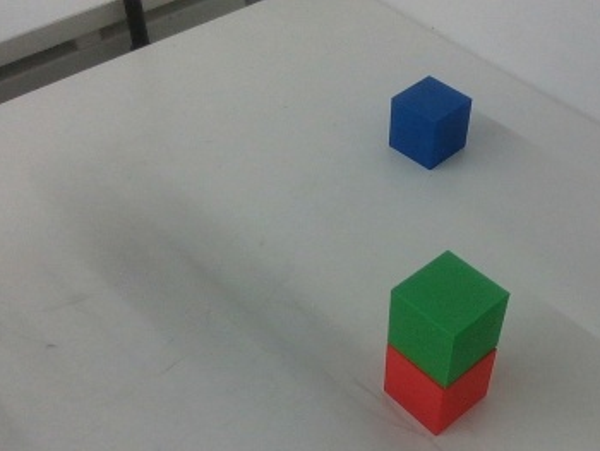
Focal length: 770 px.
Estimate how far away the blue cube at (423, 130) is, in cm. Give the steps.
Physical size ≈ 6.7 cm
Opposite edges: (408, 155), (449, 87)
Size in pixels = √((449 - 408)² + (155 - 87)²) = 79 px
Depth = focal length · physical size / size in pixels = 770 · 6.7 / 79 = 65.3 cm
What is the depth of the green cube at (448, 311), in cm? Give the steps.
Physical size ≈ 6.6 cm
Opposite edges: (411, 360), (478, 273)
Size in pixels = √((478 - 411)² + (360 - 273)²) = 110 px
Depth = focal length · physical size / size in pixels = 770 · 6.6 / 110 = 46.2 cm
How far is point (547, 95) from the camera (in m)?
0.783
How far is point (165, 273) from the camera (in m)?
0.587
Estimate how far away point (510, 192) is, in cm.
67.6
